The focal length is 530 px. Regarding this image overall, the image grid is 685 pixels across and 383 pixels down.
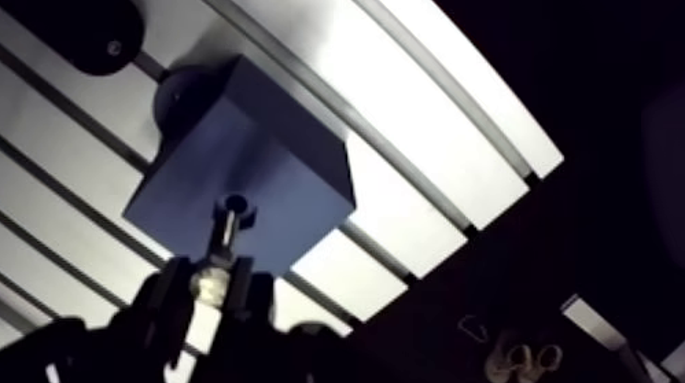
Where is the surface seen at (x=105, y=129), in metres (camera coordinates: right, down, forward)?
(-0.135, -0.037, 0.278)

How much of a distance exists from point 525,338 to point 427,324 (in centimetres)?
34.1

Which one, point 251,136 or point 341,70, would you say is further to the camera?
point 341,70

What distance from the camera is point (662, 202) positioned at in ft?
2.788

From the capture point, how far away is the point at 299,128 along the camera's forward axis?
0.792 feet

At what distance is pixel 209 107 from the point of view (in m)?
0.204

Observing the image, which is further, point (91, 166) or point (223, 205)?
point (91, 166)

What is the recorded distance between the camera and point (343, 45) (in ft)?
0.853

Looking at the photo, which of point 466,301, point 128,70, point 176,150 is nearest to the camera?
point 176,150

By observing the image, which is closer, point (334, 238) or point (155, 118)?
point (155, 118)

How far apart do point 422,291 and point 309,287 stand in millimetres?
1302

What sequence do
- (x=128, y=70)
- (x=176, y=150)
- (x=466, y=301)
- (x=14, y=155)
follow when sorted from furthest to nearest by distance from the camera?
(x=466, y=301) > (x=14, y=155) > (x=128, y=70) > (x=176, y=150)

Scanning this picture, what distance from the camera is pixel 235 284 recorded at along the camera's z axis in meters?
0.151

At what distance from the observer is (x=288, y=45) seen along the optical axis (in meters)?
0.258

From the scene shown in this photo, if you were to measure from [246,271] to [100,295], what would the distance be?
0.725 ft

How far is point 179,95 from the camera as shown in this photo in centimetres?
25.7

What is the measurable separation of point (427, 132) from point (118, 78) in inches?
6.68

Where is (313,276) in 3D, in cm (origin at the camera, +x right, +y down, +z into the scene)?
(-1.8, 5.3, 32.7)

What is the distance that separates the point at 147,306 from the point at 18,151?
0.214 metres

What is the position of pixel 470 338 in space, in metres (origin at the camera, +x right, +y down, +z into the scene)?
(0.436, 0.490, 1.696)

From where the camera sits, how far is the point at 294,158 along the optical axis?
21.1 cm

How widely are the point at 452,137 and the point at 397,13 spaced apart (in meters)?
0.076

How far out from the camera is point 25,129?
0.267 meters
